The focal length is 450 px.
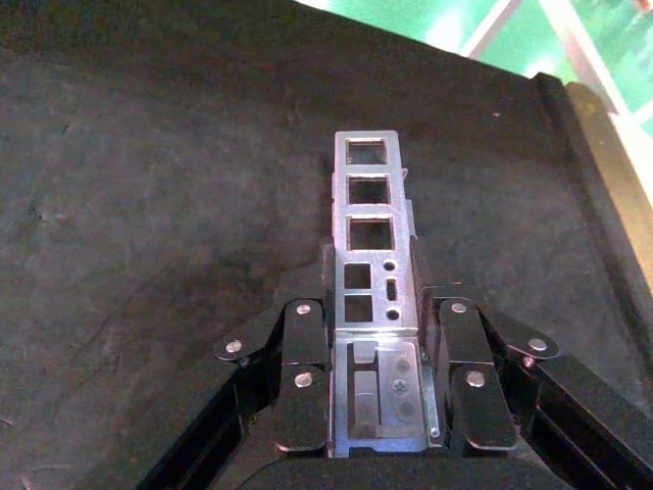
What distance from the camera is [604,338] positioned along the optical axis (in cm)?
25.4

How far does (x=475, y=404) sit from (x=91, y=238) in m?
0.149

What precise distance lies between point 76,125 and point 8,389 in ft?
0.346

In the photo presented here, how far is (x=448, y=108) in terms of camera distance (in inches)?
11.56

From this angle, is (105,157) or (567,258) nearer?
(105,157)

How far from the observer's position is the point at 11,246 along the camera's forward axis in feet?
0.526

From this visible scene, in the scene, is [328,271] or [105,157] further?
[105,157]

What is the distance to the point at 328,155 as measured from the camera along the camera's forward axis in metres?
0.234

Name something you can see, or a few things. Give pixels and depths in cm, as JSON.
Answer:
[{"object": "brass side strip", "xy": [646, 255], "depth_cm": 30.3}]

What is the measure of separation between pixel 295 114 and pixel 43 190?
12.2 centimetres

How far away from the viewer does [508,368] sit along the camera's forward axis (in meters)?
0.108

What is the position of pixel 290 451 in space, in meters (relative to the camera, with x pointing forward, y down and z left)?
(0.081, 0.038, 0.006)

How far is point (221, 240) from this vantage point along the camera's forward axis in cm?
19.1

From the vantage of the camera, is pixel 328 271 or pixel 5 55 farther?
pixel 5 55

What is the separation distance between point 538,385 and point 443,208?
0.538ft

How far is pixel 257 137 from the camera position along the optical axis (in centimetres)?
22.1

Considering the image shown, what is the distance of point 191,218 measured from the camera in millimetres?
190

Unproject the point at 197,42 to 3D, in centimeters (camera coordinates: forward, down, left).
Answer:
(23.3, -10.5, 6.6)
